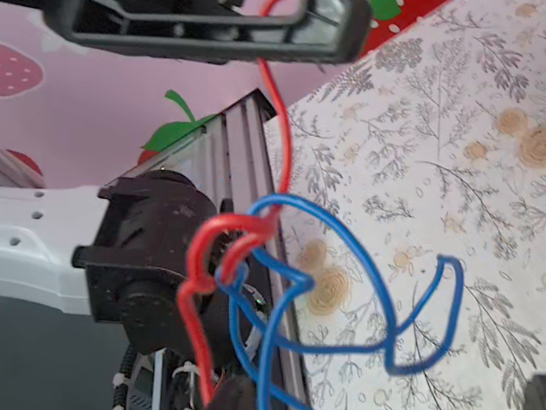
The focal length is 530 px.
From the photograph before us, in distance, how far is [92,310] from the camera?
0.364 meters

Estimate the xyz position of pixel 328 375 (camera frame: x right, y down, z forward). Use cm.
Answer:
(4.3, 11.0, 39.9)

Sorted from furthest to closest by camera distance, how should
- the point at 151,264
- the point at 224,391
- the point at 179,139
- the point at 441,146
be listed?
the point at 179,139 → the point at 441,146 → the point at 151,264 → the point at 224,391

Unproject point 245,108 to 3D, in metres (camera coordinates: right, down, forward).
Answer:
(-0.031, -0.115, 0.674)

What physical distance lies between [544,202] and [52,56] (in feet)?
1.765

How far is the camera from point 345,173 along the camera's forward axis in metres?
0.501

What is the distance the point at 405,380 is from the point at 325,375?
0.063 meters

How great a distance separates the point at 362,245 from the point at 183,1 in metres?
0.282

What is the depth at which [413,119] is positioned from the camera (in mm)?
487

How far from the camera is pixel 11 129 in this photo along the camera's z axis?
2.259 feet

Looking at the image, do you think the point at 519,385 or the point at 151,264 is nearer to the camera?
the point at 519,385

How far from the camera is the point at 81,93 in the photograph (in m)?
0.666

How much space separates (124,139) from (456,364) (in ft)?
1.668

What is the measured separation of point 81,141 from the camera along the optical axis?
0.710 metres

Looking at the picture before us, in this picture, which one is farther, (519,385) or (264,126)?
(264,126)

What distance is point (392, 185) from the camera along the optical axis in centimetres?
45.7

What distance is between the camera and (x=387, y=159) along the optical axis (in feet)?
1.566
